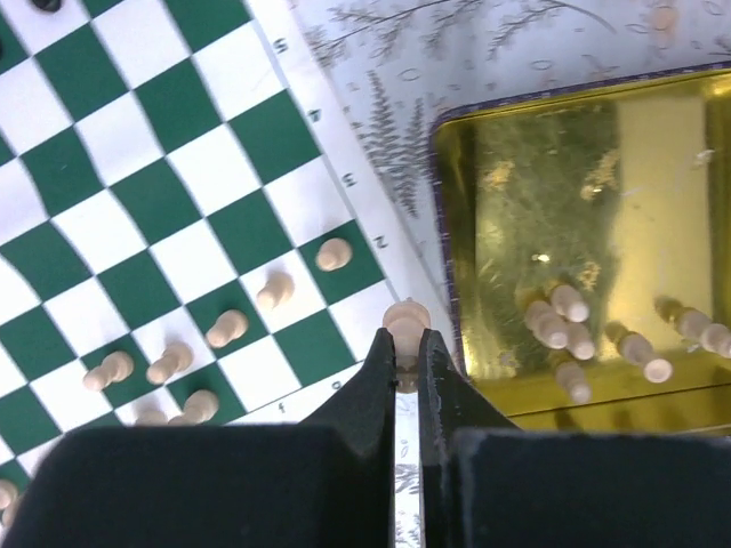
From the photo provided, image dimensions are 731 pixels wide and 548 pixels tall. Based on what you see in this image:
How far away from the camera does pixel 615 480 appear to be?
0.097ft

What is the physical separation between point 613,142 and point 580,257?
6.1 cm

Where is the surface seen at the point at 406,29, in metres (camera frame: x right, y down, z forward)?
(0.021, -0.122, 0.246)

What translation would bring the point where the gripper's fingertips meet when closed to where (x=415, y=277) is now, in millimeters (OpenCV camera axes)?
(14, -18, 123)

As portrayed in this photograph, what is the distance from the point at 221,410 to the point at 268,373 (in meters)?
0.039

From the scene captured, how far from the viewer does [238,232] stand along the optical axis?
27.7 centimetres

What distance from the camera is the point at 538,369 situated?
10.74 inches

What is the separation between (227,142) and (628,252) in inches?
8.69

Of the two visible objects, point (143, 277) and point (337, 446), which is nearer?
point (337, 446)

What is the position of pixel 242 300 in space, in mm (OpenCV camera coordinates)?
(-68, 15, 286)

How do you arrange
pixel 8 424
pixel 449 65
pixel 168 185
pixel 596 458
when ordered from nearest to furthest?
pixel 596 458 → pixel 449 65 → pixel 168 185 → pixel 8 424

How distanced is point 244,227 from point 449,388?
0.672ft

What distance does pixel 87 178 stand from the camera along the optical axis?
0.280 metres

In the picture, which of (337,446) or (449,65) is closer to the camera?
(337,446)

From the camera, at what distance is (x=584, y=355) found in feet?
0.785

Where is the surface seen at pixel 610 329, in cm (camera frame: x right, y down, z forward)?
(13.7, 3.1, 26.3)

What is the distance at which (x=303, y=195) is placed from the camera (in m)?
0.269

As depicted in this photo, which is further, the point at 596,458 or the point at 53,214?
the point at 53,214

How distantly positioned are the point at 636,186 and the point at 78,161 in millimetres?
296

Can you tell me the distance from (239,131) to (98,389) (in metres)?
0.158

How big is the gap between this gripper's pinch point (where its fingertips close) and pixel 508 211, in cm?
13.4

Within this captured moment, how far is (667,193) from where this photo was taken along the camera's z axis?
0.243 m

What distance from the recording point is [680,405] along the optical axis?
0.254 meters

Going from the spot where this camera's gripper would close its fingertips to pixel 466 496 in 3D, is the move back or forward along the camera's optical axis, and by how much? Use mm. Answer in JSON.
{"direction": "back", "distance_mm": 116}

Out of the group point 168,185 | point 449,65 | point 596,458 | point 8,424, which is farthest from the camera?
point 8,424

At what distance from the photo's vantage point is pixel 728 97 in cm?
22.9

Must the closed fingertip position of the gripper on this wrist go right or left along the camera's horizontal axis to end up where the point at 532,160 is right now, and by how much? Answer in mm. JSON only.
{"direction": "right", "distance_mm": 72}
